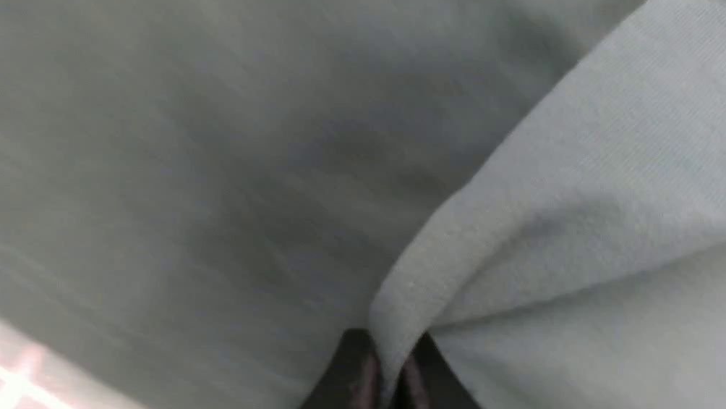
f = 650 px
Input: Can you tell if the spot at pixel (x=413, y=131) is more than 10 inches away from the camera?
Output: No
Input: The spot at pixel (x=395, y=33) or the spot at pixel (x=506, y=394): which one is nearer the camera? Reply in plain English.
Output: The nearer one is the spot at pixel (x=395, y=33).
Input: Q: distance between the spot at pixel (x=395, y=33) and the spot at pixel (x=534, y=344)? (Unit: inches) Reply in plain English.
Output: About 3.4 inches.
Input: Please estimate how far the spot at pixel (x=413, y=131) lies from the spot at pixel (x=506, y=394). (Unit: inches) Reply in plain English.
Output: About 3.1 inches apart.
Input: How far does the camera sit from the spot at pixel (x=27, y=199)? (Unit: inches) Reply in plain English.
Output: Estimated at 6.4 inches.
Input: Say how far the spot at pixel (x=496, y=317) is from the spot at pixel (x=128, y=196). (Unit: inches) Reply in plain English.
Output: About 3.8 inches.
